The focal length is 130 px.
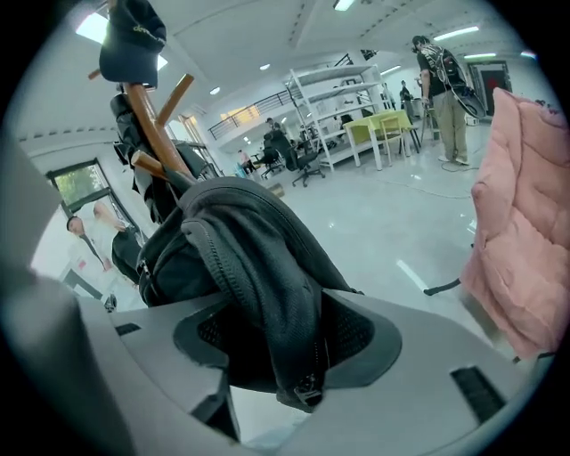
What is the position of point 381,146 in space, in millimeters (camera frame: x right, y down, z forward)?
(2251, -1837, 2438)

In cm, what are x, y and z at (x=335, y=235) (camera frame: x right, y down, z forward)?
(45.4, 8.6, 114.8)

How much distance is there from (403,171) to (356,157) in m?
0.865

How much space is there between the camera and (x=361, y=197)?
140.4 centimetres

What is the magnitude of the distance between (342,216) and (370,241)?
42.6cm

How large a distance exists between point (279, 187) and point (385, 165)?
1.951 m

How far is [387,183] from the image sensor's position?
135.2 centimetres

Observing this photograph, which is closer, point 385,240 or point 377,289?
point 377,289

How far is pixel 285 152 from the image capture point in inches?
87.90

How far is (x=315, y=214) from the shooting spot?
5.022 ft

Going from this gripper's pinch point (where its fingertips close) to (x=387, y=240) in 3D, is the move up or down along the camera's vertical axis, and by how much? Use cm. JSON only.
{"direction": "down", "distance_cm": 5.9}

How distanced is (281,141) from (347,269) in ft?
7.930

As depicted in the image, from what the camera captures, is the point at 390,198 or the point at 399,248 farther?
the point at 390,198

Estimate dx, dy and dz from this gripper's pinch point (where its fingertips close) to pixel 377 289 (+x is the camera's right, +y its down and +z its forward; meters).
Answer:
(0.553, 0.323, 0.547)

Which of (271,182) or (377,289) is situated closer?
(377,289)

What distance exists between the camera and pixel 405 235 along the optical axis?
80.3 cm

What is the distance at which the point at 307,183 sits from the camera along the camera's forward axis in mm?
2417

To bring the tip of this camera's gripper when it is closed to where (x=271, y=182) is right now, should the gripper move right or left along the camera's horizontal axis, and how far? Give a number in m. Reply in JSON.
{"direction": "left", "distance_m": 0.276}

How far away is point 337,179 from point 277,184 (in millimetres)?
1248

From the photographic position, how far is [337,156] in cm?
240.7

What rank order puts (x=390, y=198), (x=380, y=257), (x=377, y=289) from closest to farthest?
(x=377, y=289) → (x=380, y=257) → (x=390, y=198)

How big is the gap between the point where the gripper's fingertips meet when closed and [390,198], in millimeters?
1563

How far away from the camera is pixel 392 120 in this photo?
1.253 m

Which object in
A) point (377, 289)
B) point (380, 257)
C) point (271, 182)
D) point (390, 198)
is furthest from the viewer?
point (271, 182)

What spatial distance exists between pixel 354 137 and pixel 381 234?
191.2 centimetres

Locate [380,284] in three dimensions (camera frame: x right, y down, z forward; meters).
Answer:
(0.579, 0.352, 0.667)

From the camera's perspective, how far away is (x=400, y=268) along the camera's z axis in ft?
2.190
